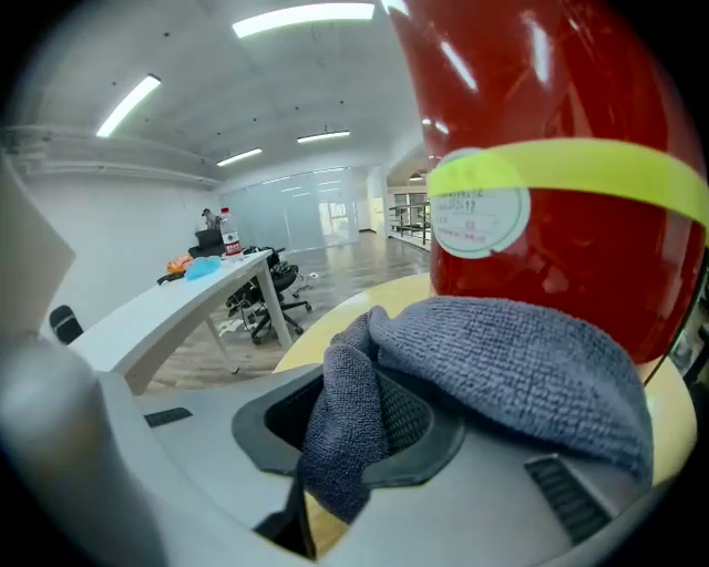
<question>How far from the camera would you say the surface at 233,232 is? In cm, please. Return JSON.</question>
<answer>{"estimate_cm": 58.6}</answer>
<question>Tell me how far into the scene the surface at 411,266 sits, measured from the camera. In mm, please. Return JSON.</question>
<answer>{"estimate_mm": 2567}</answer>
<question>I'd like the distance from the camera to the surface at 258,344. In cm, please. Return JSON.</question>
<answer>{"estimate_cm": 129.1}</answer>
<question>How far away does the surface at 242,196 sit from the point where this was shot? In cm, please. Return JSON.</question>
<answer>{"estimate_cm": 441.8}</answer>
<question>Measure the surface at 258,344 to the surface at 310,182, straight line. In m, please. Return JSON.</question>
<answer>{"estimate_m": 4.895}</answer>
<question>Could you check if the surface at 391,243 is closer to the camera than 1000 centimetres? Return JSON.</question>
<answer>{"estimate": true}</answer>
